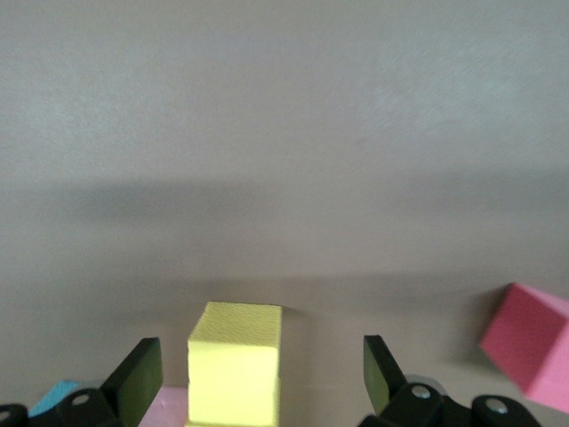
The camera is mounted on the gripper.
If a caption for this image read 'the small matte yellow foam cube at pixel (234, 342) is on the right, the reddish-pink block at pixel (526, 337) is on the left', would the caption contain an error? yes
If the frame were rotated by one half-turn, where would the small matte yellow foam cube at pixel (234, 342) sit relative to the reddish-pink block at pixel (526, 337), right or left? right
